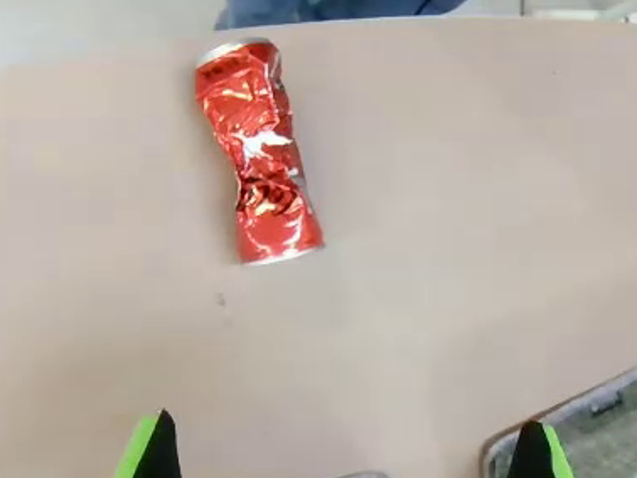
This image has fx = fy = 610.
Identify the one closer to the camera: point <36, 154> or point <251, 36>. Point <36, 154>
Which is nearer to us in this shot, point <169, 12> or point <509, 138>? Point <509, 138>
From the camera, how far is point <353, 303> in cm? About 43.8 cm
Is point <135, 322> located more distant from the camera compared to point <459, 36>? No
